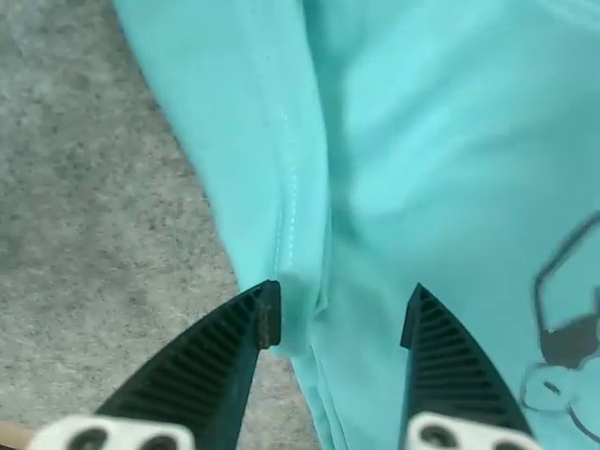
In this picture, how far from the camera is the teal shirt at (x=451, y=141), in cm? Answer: That's 12.6 centimeters.
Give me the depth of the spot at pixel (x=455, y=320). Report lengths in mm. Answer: The camera is 110 millimeters from the spot at pixel (x=455, y=320).
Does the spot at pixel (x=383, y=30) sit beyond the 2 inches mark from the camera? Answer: yes
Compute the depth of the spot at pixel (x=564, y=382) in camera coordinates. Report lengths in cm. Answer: Close to 16.9 centimeters.
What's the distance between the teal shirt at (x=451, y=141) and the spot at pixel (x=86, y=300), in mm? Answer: That's roughly 149 millimeters.
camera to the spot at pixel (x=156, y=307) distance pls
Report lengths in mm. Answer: Approximately 169 millimeters.
